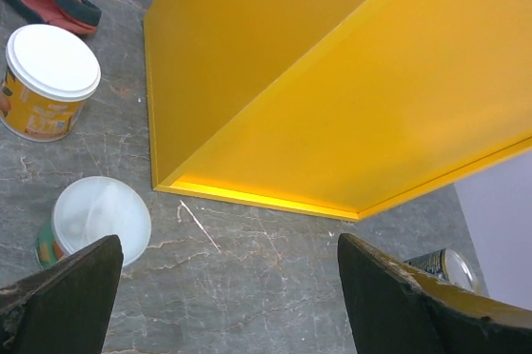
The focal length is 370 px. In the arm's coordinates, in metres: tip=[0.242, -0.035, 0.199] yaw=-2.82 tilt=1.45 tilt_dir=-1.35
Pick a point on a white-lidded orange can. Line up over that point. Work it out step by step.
White-lidded orange can: pixel (52, 71)
Going straight down, the gripper lands at: (77, 322)
Offset right in the picture: about -0.073 m
Offset up in the picture: about 0.157 m
Picture right, in the arm's axes = (cos(yaw), sin(yaw)) = (cos(-2.82), sin(-2.82)) = (-0.949, -0.316)
Picture up, in the arm's axes = (-sin(yaw), cos(yaw)) = (0.316, -0.949)
Move = offset right * picture right + offset up * picture up = -0.073 * (-0.949, -0.316) + 0.157 * (0.316, -0.949) = (0.119, -0.126) m
Target = tip + move = (0.242, -0.035) + (0.119, -0.126) = (0.361, -0.161) m
Distance to move = sqrt(0.119^2 + (-0.126)^2) = 0.173 m
Lined up before the move (within 0.02 m)? 0.173 >= 0.02, so no
